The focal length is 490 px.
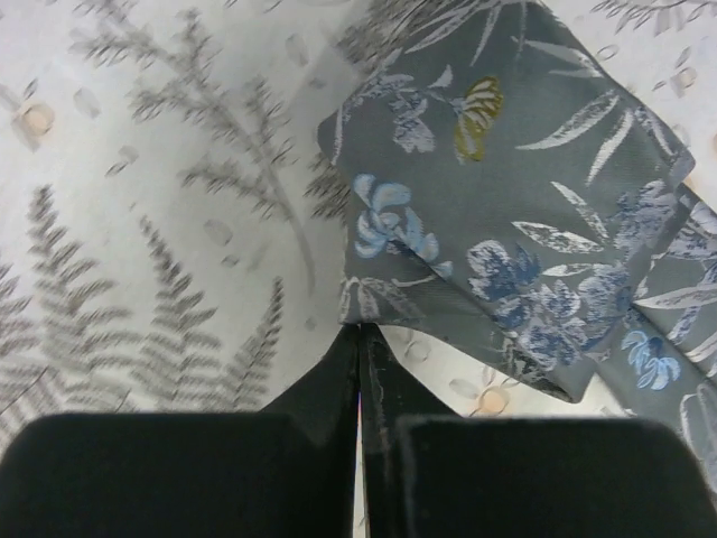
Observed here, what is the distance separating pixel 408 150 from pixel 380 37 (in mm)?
57

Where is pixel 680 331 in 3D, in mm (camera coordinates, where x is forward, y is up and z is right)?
(153, -20, 104)

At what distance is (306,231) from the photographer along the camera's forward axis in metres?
0.149

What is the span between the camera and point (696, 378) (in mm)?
160

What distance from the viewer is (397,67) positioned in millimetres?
111

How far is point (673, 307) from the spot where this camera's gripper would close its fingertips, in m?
0.100

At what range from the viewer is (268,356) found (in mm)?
150

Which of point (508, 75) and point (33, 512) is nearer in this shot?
point (33, 512)

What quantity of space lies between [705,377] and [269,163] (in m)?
0.159

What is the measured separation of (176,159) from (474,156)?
0.285ft

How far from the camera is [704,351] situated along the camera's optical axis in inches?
6.09

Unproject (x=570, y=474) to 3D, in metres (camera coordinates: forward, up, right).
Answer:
(0.031, -0.013, 0.014)

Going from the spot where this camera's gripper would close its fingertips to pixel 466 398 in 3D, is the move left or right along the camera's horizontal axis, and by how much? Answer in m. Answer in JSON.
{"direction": "right", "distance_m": 0.035}

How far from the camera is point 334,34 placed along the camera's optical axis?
146mm

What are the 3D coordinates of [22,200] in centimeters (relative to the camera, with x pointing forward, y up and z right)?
(13.9, 2.0, -9.6)

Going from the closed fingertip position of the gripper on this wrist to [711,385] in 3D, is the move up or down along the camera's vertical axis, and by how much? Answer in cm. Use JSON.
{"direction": "down", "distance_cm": 1.9}

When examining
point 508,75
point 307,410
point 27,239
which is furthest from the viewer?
point 27,239

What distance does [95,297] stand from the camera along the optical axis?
0.143 meters

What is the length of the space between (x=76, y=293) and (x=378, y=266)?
0.091 meters

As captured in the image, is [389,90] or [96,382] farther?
[96,382]

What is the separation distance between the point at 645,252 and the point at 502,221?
0.118ft

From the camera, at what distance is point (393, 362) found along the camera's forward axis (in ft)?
0.353

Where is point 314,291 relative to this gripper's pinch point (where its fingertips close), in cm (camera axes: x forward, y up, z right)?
(0.2, 1.3, -1.5)

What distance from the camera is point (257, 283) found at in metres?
0.149

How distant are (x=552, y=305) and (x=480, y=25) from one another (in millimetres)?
67

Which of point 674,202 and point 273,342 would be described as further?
point 273,342

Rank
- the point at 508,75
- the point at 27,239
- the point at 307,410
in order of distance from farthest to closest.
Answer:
the point at 27,239 > the point at 508,75 > the point at 307,410
